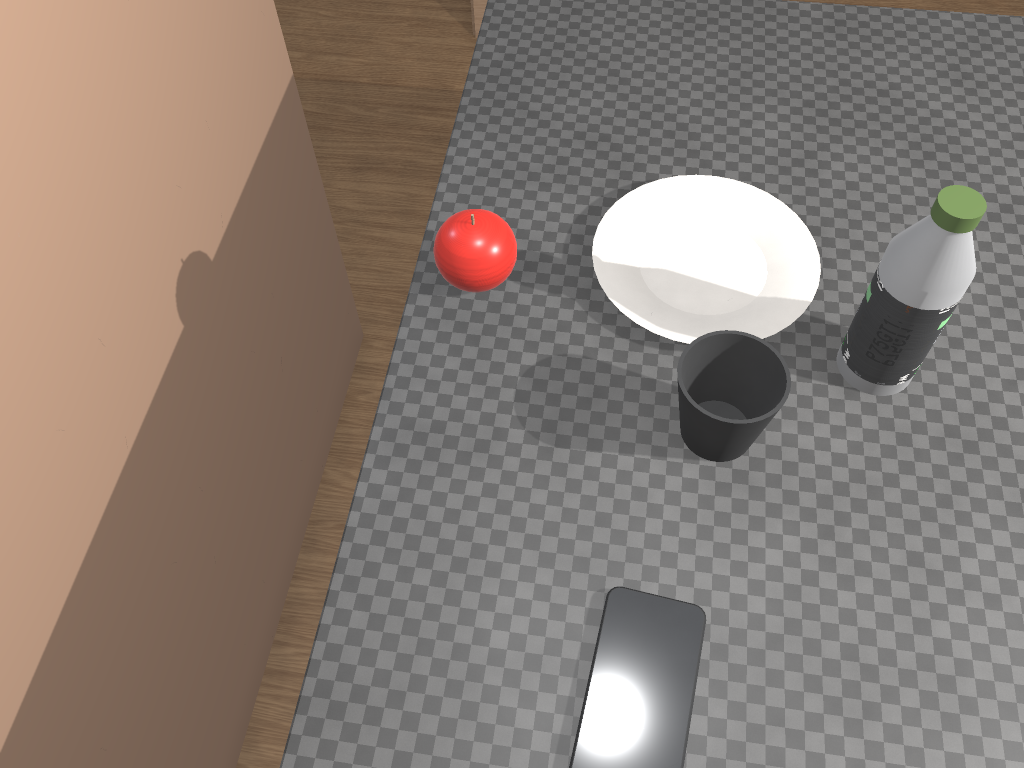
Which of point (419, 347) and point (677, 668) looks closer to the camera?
point (677, 668)

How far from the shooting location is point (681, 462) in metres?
0.692

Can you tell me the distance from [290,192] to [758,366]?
785mm

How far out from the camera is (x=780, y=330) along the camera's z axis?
737mm

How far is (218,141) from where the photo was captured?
100.9 centimetres

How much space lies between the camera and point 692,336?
738mm

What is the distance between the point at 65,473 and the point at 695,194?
60.5 cm

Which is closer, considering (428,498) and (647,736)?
(647,736)

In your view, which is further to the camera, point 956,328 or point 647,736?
point 956,328

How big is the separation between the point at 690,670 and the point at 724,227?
0.399 meters

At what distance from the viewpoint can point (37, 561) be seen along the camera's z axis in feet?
2.504

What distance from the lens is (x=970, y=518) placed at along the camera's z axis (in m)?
0.661

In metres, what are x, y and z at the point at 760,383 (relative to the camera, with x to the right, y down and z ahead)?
(0.184, 0.000, 0.678)

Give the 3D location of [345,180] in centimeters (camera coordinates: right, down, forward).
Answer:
(-34.7, -42.4, 191.0)

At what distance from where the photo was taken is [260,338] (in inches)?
46.99

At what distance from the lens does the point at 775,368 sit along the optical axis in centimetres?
65.7

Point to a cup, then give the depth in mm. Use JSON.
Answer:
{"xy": [729, 391], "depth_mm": 706}
